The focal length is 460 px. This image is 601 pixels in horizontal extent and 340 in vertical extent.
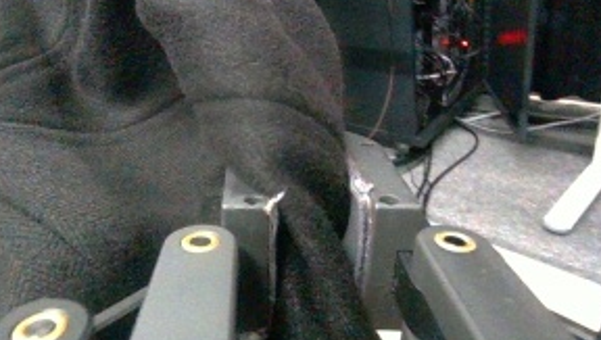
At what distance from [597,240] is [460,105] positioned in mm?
851

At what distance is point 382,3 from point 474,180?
0.744 m

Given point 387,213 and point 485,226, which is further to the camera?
point 485,226

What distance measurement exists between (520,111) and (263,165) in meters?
1.907

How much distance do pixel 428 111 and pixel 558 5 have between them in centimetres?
66.1

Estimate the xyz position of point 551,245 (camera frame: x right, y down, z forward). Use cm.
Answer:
(73.5, 21.9, 141.7)

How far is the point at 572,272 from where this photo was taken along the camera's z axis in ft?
4.341

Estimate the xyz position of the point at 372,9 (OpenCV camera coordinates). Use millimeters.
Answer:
(275, -622, 1761)

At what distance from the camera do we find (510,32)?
1.760 m

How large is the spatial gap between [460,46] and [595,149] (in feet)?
2.248

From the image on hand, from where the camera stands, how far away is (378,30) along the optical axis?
5.861ft

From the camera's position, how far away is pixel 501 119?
209.9 cm

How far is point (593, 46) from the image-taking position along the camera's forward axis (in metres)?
1.936

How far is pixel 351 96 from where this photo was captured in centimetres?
200.1

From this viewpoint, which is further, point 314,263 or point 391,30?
point 391,30

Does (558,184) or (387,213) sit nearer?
(387,213)

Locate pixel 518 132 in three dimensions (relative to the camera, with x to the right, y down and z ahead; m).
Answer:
(0.850, -0.150, 1.863)

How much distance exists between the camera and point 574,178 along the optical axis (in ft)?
5.495

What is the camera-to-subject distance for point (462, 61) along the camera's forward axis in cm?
205.8

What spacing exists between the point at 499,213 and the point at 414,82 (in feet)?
1.920

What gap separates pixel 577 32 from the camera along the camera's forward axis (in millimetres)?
1943
